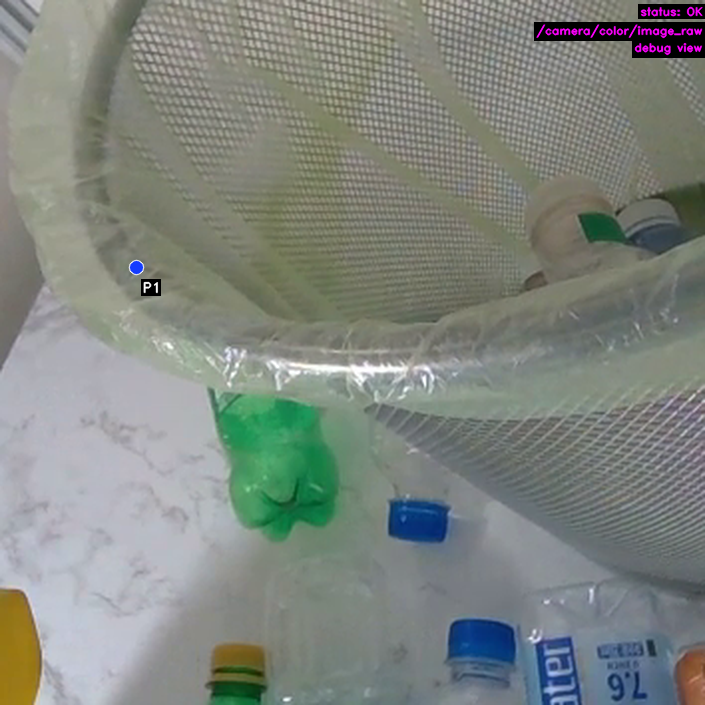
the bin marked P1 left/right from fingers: 5 cm to the left.
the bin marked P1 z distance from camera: 17 cm.
